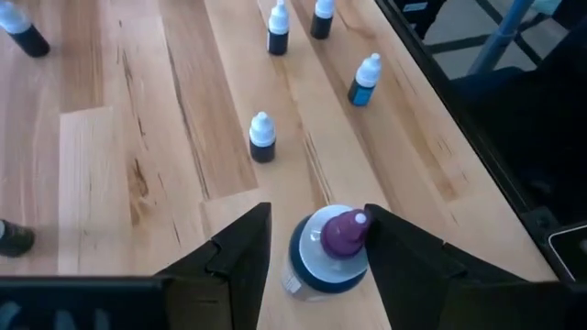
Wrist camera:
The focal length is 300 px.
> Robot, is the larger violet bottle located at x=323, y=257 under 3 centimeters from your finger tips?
yes
